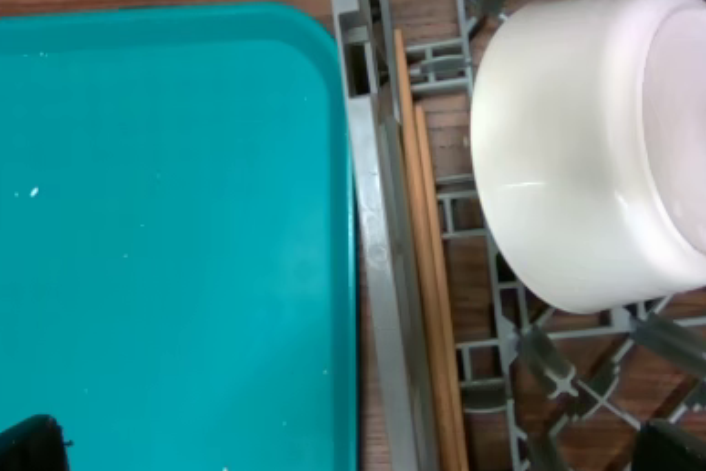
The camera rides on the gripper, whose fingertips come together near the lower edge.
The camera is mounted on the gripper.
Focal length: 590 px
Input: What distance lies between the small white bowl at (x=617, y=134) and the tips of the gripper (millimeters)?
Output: 123
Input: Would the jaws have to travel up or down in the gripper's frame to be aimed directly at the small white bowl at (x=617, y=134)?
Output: up
